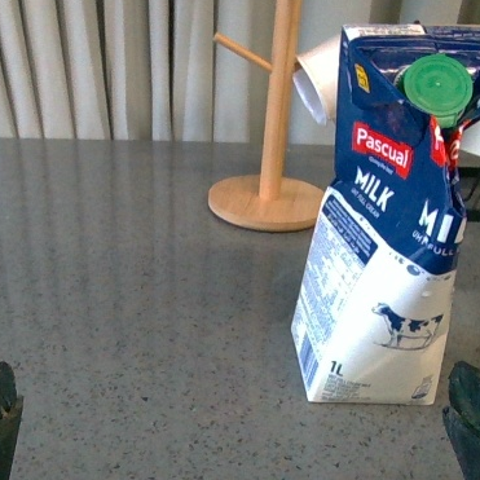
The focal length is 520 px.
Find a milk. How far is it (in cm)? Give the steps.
Position in the image: (391, 215)
Edge pixels: (364, 402), (427, 27)
Span in pixels = √((427 - 364)² + (402 - 27)²) = 380 px
Real span ≈ 19.6 cm
Depth = focal length · real span / span in pixels = 520 · 19.6 / 380 = 26.8 cm
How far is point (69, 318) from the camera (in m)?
0.367
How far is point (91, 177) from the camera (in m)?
0.624
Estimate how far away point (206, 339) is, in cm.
34.9
